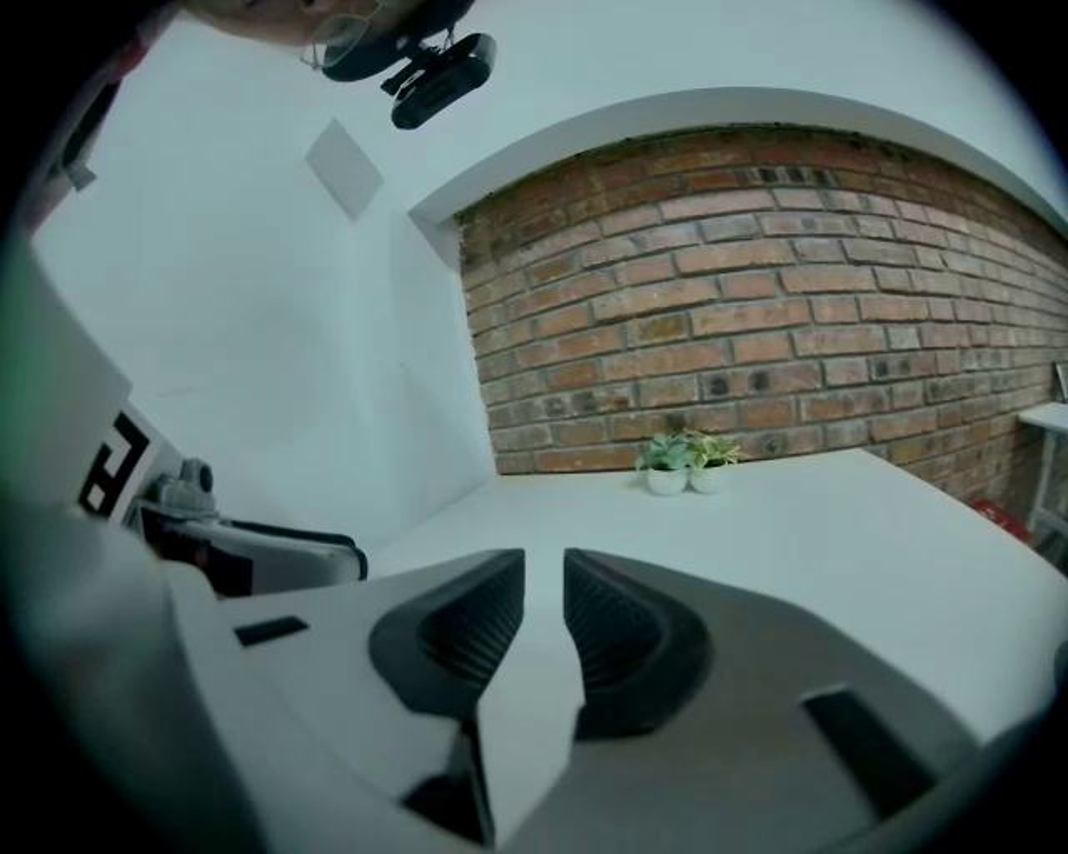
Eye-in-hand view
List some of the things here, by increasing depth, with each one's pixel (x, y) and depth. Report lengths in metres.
- small potted plant: [711, 459], 0.316 m
- small potted plant: [664, 461], 0.342 m

